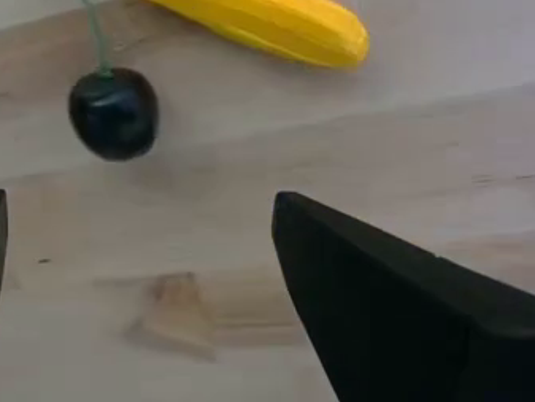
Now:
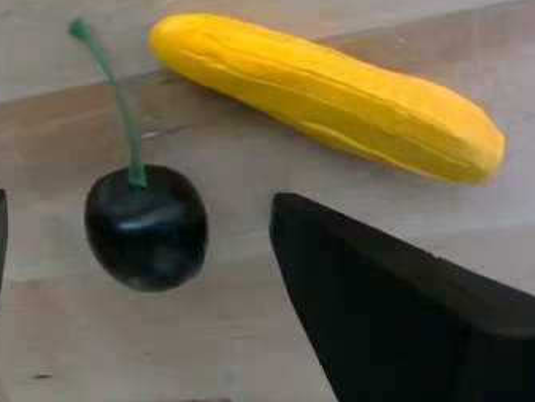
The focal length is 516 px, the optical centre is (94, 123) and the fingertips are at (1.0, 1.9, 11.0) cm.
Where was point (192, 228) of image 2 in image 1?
[145, 104]
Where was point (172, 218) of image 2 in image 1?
[130, 97]
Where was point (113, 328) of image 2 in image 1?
[100, 212]
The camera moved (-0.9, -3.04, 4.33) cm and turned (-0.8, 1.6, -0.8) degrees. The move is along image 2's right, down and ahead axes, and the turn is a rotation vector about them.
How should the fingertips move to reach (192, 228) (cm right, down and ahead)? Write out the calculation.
In image 1: (145, 104)
Lens distortion: small
Corrected for the turn = (145, 104) rotated by (0.8, -1.6, 0.8) degrees = (131, 97)
Parallax in y = 97 - 228 = -131 px
Pixels from centre = 97 - 123 = -26 px
Depth = (focal length * move down - pixels from centre * move ahead) / parallax = (516 * (-3.04) - (-26) * 4.33) / (-131) = (-1568.64 - (-112.58)) / (-131) = -1456.06 / (-131) = 11.1 cm
Right of the camera = (x - centre x) * depth / focal length = (192 - 94) * 11.1 / 516 = 2.1 cm
Down from the camera = (y - centre y) * depth / focal length = (228 - 123) * 11.1 / 516 = 2.3 cm
Offset = (right, down, depth) - fingertips = (2.1, 2.3, 11.1) - (1.0, 1.9, 11.0) = (1.1, 0.4, 0.1) cm
Between the fingers? yes
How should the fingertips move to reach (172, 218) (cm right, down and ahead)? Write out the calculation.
In image 1: (130, 97)
Lens distortion: small
Corrected for the turn = (130, 97) rotated by (0.8, -1.6, 0.8) degrees = (116, 90)
Parallax in y = 90 - 218 = -128 px
Pixels from centre = 90 - 123 = -33 px
Depth = (focal length * move down - pixels from centre * move ahead) / parallax = (516 * (-3.04) - (-33) * 4.33) / (-128) = (-1568.64 - (-142.89)) / (-128) = -1425.75 / (-128) = 11.1 cm
Right of the camera = (x - centre x) * depth / focal length = (172 - 94) * 11.1 / 516 = 1.7 cm
Down from the camera = (y - centre y) * depth / focal length = (218 - 123) * 11.1 / 516 = 2.0 cm
Offset = (right, down, depth) - fingertips = (1.7, 2.0, 11.1) - (1.0, 1.9, 11.0) = (0.7, 0.1, 0.1) cm
Between the fingers? yes
